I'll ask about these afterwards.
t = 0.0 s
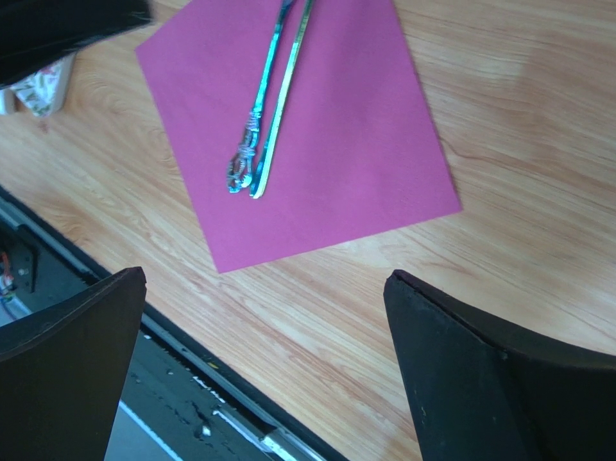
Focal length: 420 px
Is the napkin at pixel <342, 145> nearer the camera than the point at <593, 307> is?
nope

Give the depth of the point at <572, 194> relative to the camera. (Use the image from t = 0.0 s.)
Somewhere near 21.8 cm.

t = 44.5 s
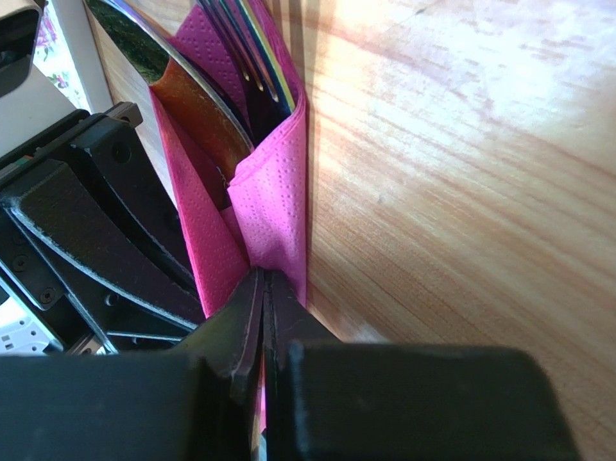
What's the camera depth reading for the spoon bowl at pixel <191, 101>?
About 11.4 cm from the camera.

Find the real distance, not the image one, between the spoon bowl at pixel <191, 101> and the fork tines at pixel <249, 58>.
Around 2.7 cm.

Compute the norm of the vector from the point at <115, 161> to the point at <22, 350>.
Approximately 42.9 cm.

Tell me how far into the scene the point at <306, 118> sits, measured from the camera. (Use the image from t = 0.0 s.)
27.4 cm.

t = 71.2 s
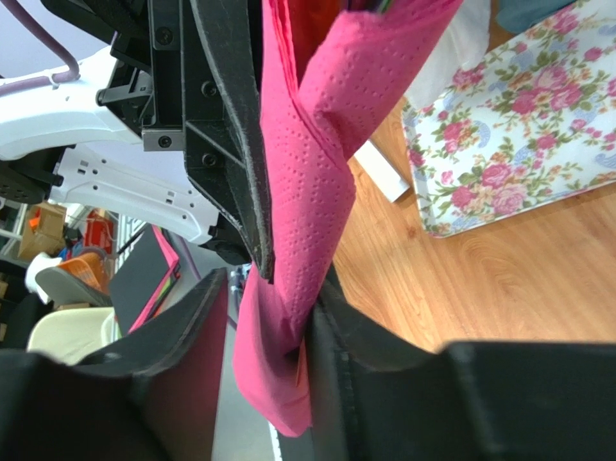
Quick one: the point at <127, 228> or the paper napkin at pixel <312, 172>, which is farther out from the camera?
The point at <127, 228> is deeper.

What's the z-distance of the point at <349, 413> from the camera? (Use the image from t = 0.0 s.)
I'd say 32.1 cm.

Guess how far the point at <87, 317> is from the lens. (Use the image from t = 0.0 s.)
Somewhere near 9.9 cm.

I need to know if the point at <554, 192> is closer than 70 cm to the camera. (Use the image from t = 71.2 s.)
yep

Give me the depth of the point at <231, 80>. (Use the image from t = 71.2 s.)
Around 13.0 cm.

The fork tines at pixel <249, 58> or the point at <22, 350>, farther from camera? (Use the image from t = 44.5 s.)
The point at <22, 350> is deeper.

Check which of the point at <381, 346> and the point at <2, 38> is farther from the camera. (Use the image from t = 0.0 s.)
The point at <381, 346> is more distant.

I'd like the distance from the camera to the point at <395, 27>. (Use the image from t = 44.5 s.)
It's 6.6 cm away.

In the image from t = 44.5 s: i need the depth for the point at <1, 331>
About 42.3 cm from the camera.

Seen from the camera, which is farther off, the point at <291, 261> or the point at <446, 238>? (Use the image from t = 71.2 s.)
It's the point at <446, 238>.

